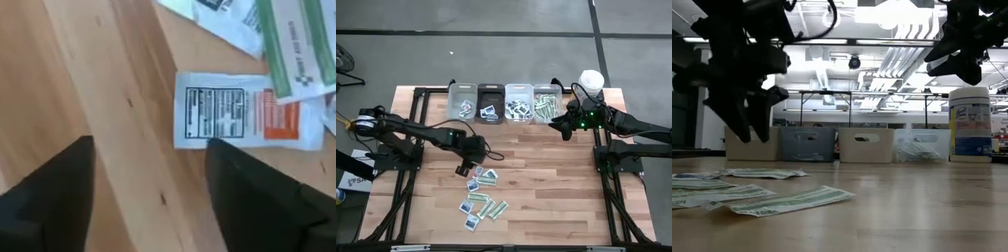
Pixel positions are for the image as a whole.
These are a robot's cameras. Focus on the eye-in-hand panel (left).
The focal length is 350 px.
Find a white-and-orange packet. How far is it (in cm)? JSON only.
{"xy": [247, 111], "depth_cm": 15.2}
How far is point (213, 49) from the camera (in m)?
0.153
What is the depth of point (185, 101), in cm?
15.4
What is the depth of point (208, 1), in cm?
15.3
